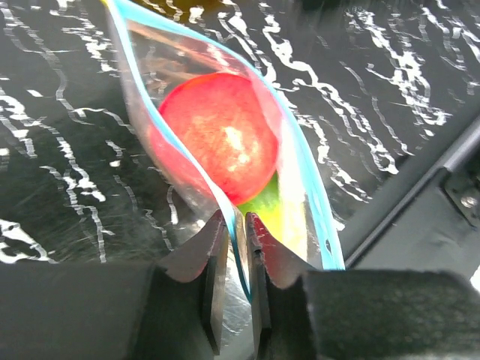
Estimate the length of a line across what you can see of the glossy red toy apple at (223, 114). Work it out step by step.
Real size ≈ 7.5 cm
Opposite edges: (194, 78), (272, 175)
Apparent size = √((272 − 194)² + (175 − 78)²) = 124 px
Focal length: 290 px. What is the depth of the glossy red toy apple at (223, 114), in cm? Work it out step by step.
Distance = focal length × real size ÷ apparent size = 290 × 7.5 ÷ 124 = 17.5 cm
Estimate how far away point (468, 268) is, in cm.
35.2
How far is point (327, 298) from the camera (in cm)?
3.6
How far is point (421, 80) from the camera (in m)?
0.40
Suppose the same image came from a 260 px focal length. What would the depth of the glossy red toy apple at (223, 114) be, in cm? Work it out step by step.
Distance = focal length × real size ÷ apparent size = 260 × 7.5 ÷ 124 = 15.7 cm
